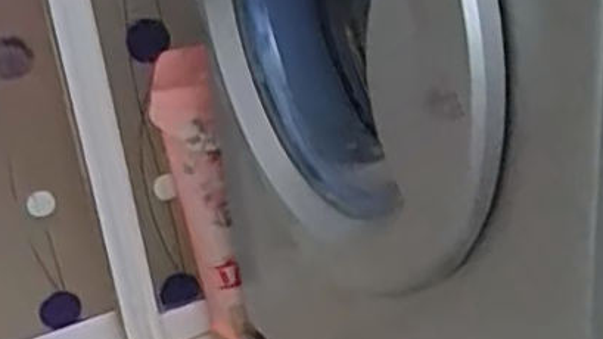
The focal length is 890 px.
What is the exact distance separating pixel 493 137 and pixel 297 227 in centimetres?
61.4

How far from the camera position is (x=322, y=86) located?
0.844 metres

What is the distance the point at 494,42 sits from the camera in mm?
507

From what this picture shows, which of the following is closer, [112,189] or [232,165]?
[232,165]

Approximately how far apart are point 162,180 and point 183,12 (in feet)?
0.724

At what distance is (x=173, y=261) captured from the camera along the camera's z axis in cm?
121.8

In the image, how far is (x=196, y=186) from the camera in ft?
3.862

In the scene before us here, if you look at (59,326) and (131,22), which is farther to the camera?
(59,326)

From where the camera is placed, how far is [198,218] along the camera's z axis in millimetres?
1189

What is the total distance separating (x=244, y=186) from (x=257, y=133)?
0.273 m

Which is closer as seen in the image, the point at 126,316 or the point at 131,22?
the point at 131,22

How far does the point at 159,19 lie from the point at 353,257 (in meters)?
0.529

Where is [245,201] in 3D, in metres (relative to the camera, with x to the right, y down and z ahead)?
(-0.072, 0.041, 1.151)

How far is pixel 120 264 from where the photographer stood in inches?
48.94

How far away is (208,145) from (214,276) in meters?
0.182

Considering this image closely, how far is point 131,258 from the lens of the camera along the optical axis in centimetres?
124.2

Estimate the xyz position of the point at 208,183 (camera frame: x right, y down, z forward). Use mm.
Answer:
(-121, 18, 1173)

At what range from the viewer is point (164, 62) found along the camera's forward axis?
3.682 feet

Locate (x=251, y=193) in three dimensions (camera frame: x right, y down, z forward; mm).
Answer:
(-64, 31, 1140)

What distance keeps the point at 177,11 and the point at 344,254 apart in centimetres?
50.3

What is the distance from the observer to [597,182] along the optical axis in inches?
19.34
